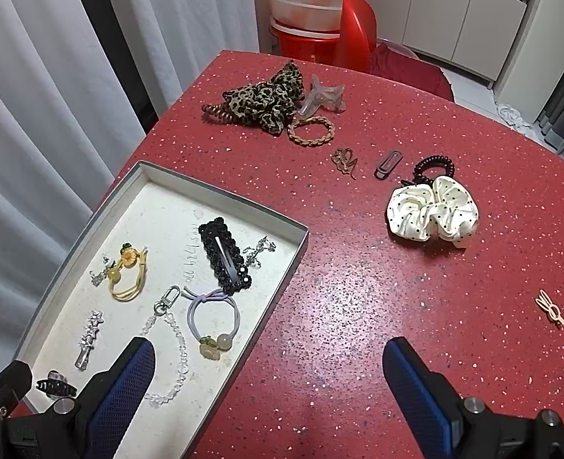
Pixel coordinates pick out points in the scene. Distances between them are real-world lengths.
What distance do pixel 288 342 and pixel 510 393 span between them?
24.1 cm

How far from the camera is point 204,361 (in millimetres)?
244

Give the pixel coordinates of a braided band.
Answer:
[311, 131]

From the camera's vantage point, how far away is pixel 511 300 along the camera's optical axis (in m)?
0.264

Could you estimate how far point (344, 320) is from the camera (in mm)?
263

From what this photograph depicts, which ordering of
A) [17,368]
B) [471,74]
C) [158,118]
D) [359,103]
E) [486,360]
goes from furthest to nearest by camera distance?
[471,74] → [158,118] → [359,103] → [486,360] → [17,368]

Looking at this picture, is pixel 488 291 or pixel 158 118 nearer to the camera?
pixel 488 291

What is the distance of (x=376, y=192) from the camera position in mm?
329

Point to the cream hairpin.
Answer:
[552, 308]

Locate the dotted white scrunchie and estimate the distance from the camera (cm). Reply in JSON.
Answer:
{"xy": [434, 211], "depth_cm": 27.3}

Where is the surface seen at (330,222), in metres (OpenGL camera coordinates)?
(0.049, 0.007, -0.312)

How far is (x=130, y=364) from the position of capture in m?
0.088

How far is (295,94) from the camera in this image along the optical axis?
388mm

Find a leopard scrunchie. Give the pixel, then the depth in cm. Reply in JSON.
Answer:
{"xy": [268, 98], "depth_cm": 36.7}

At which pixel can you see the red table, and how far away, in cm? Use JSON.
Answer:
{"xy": [326, 418], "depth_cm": 22.2}

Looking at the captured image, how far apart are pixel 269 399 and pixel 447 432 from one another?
0.200m

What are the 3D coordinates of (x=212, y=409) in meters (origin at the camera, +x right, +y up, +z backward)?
(-0.053, -0.139, -0.208)

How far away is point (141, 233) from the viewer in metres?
0.308

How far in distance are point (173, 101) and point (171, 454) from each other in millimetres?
695

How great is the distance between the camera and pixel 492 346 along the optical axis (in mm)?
242

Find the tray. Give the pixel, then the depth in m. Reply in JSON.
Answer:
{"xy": [225, 357], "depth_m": 0.246}

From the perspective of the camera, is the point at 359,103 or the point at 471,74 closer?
the point at 359,103

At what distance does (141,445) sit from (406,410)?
0.243 m
